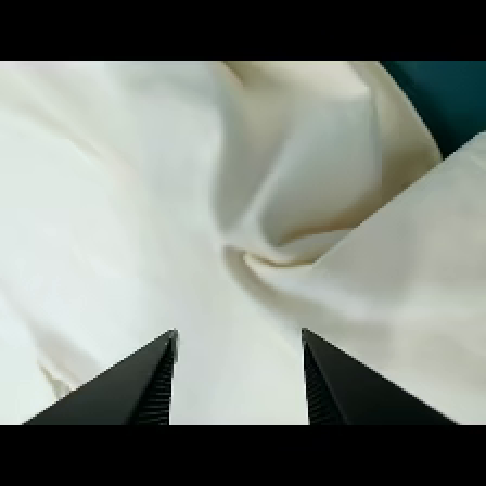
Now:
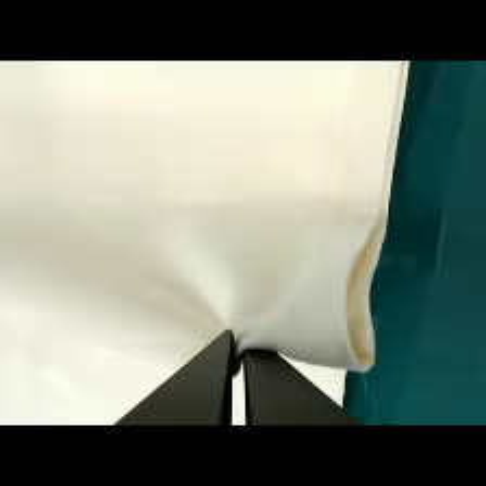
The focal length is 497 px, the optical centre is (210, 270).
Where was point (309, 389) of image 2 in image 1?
on the gripper
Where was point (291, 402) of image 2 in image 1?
on the gripper
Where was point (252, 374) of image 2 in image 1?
on the gripper
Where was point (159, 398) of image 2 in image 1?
on the gripper
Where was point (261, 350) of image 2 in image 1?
on the gripper
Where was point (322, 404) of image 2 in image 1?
on the gripper
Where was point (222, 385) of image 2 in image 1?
on the gripper
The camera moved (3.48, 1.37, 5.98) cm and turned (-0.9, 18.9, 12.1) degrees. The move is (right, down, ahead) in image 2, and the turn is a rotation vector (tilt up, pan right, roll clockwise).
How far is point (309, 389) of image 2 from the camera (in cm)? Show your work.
In image 1: it moves with the camera, so can't triangulate
Estimated depth ≈ 12.2 cm
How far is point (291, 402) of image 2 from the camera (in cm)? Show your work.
In image 1: it moves with the camera, so can't triangulate
Estimated depth ≈ 11.4 cm
